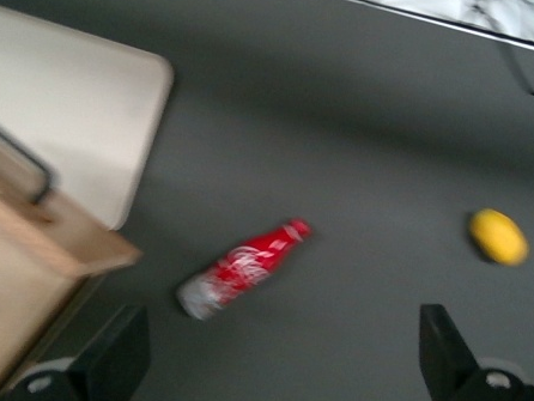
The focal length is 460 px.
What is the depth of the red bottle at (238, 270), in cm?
62.2
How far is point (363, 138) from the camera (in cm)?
68.7
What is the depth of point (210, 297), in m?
0.609
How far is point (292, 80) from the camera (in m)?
0.686
